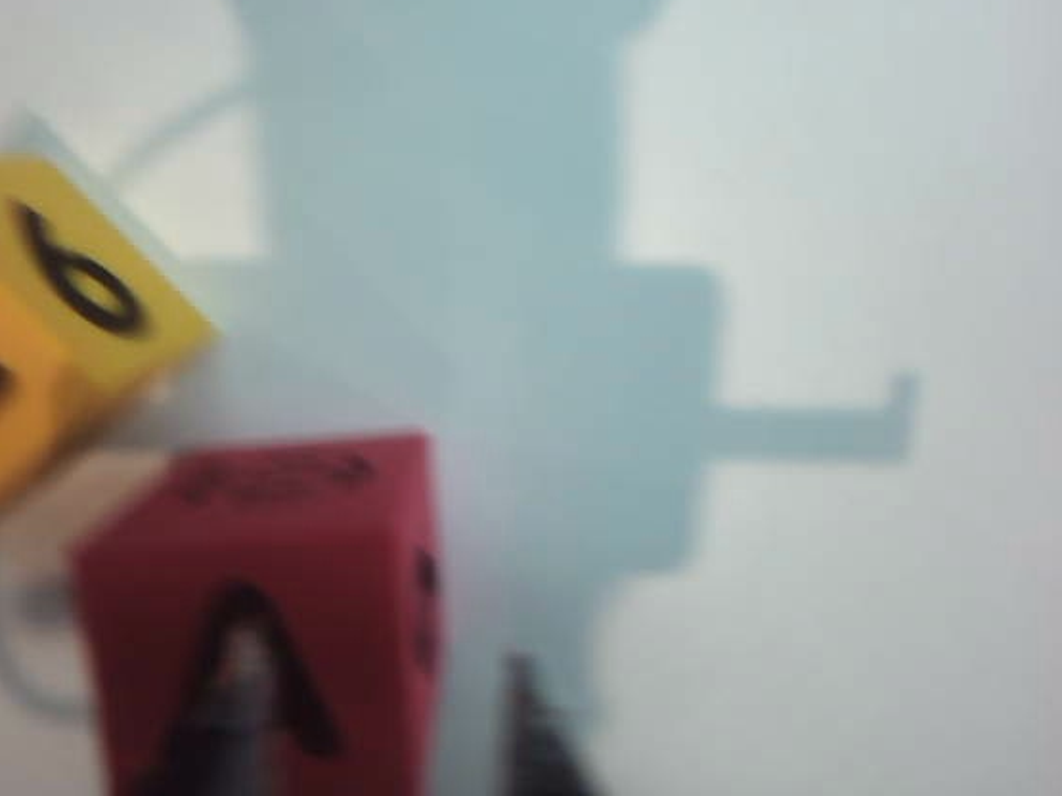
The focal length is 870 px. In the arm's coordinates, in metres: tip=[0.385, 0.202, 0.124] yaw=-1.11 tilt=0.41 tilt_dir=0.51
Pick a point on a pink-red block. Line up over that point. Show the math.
Pink-red block: pixel (266, 588)
Where the gripper would land: (417, 543)
Gap right in the picture ≈ -0.021 m
Gap up in the picture ≈ -0.004 m
Picture right, in the arm's axes = (cos(yaw), sin(yaw)) = (cos(-1.11), sin(-1.11)) = (0.445, -0.896)
Picture up, in the arm's axes = (-sin(yaw), cos(yaw)) = (0.896, 0.445)
Move = gap right × picture right + gap up × picture up = -0.021 × (0.445, -0.896) + (-0.004) × (0.896, 0.445) = (-0.013, 0.017) m
New position = tip + move = (0.385, 0.202) + (-0.013, 0.017) = (0.372, 0.219) m
Length of the move = √((-0.013)² + 0.017²) = 0.021 m
Lined up to begin with (within 0.02 m)? 0.021 ≥ 0.02, so no
